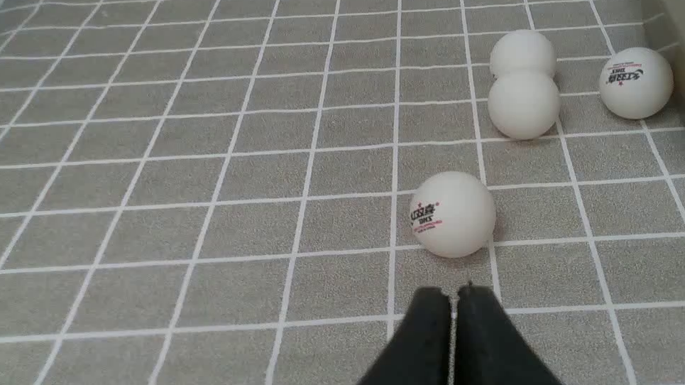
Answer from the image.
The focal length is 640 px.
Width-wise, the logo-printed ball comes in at 39 mm.
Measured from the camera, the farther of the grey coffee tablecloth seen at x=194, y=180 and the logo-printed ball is the grey coffee tablecloth.
